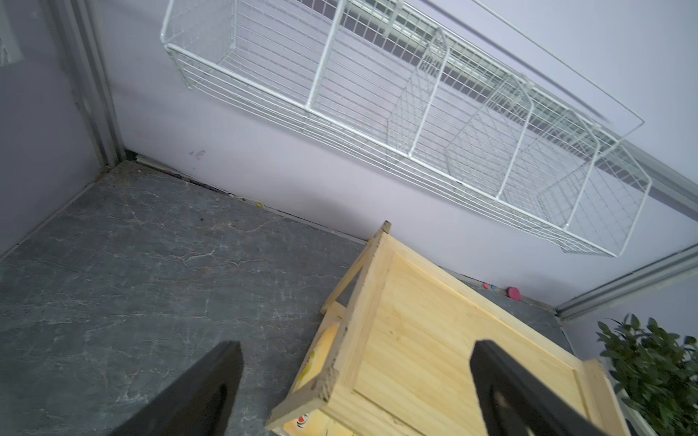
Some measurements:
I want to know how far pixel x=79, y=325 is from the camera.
300 millimeters

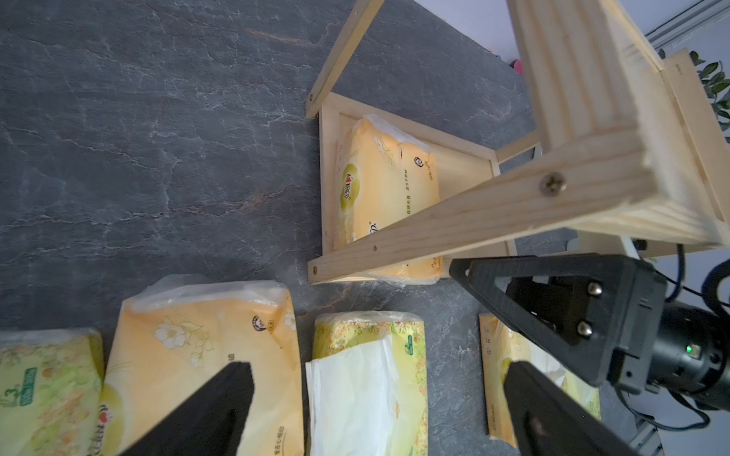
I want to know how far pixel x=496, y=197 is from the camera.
97 millimeters

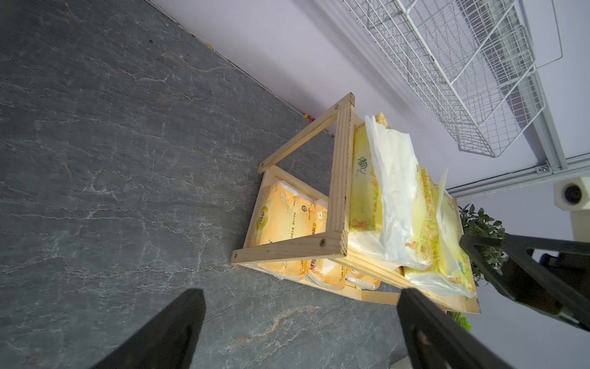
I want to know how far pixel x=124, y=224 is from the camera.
263 millimeters

